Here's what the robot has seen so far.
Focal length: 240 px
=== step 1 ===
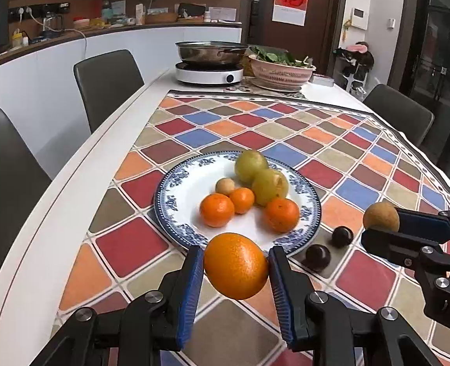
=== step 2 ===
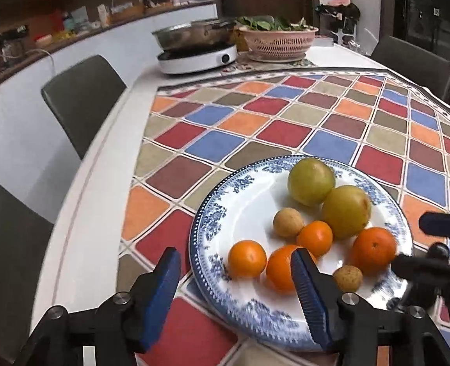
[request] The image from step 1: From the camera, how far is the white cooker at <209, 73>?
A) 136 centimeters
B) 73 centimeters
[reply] B
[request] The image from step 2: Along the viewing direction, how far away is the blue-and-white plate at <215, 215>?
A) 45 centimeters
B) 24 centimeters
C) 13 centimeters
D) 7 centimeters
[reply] B
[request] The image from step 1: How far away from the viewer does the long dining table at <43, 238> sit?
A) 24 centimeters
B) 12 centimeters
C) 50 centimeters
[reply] A
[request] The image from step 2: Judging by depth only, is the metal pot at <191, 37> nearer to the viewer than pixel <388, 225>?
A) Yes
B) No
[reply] B
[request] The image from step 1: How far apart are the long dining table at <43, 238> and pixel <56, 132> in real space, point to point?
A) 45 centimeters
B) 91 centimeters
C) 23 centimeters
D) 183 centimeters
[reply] B
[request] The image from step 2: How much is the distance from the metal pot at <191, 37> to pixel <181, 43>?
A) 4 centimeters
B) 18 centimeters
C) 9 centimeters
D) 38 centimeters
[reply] A
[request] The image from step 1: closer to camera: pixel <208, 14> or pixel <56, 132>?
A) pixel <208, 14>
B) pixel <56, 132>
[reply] B
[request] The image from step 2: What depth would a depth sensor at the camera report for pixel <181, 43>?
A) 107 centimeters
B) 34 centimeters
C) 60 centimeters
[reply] C
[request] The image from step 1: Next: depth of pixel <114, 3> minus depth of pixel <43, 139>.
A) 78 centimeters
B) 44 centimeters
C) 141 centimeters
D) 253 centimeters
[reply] A
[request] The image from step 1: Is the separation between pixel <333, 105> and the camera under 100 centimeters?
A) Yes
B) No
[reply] A
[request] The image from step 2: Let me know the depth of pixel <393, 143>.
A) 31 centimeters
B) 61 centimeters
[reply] A
